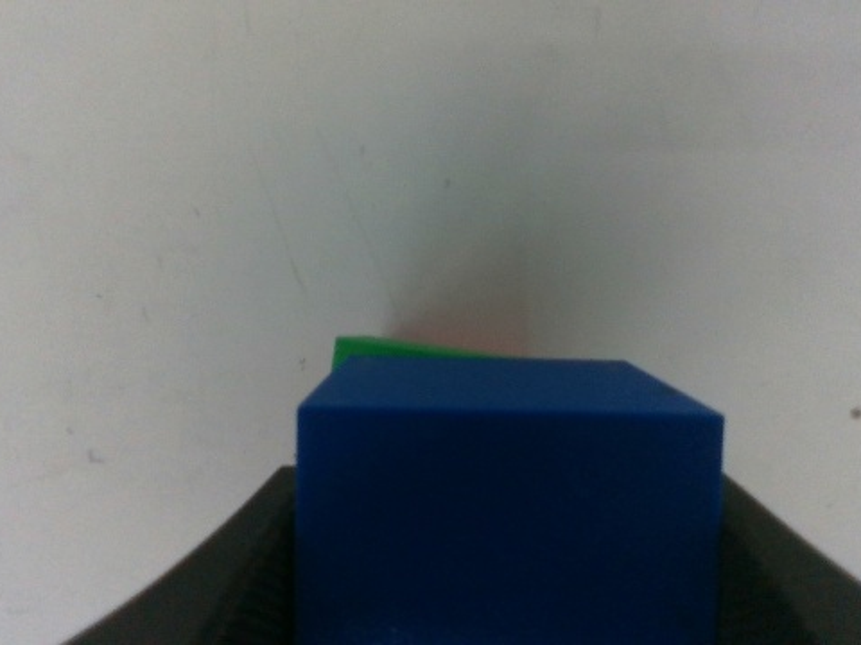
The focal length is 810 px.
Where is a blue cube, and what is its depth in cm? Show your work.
Position in the image: (508, 502)
Edge pixels: (296, 500), (720, 500)
Apparent size = 720 - 296 = 424 px
Real size: about 5.3 cm
Distance = focal length * real size / apparent size = 810 * 5.3 / 424 = 10.1 cm
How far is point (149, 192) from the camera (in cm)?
26.2
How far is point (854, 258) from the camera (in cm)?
26.6
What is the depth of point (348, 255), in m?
0.262
